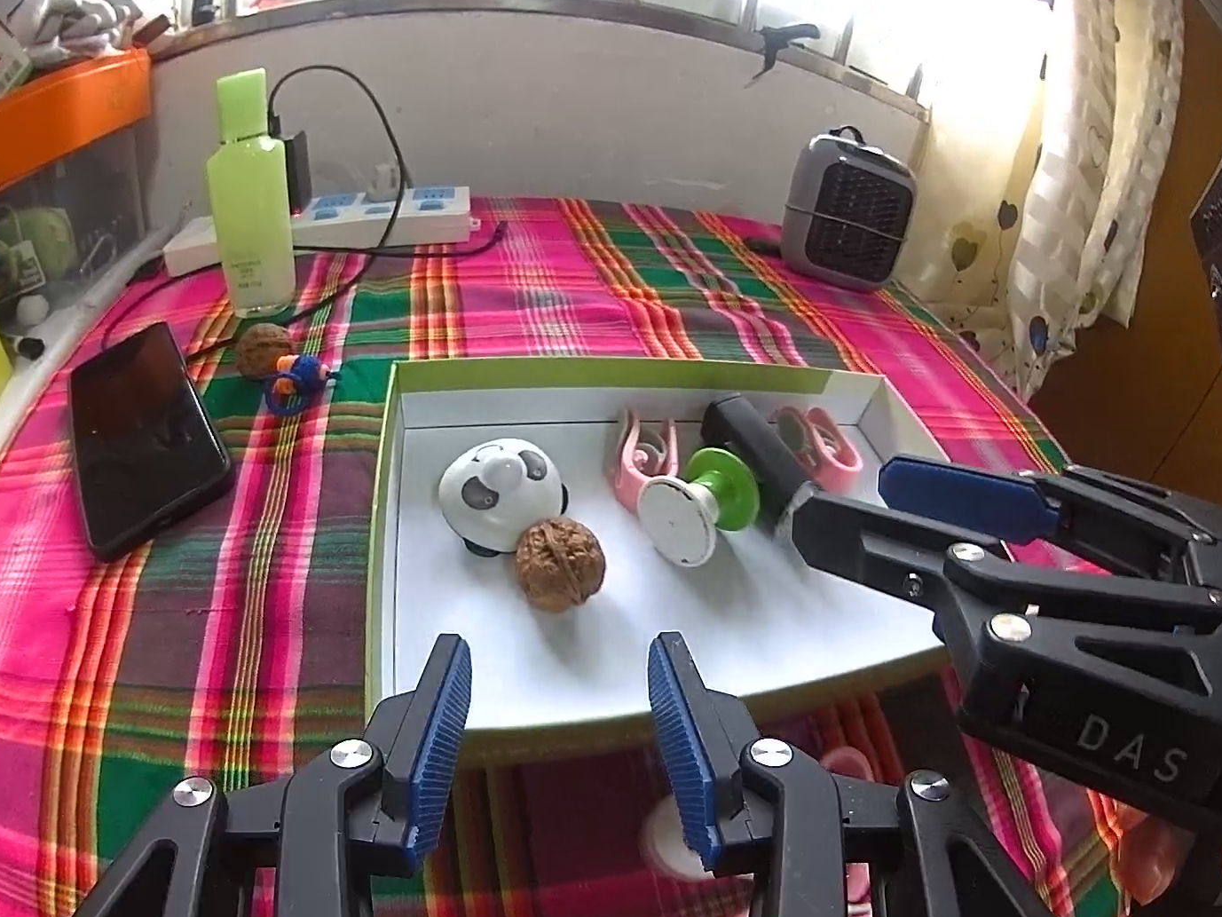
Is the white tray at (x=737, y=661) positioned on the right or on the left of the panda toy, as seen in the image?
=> right
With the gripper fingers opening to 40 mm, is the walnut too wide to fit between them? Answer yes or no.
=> no
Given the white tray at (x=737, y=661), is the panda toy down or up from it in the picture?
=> up
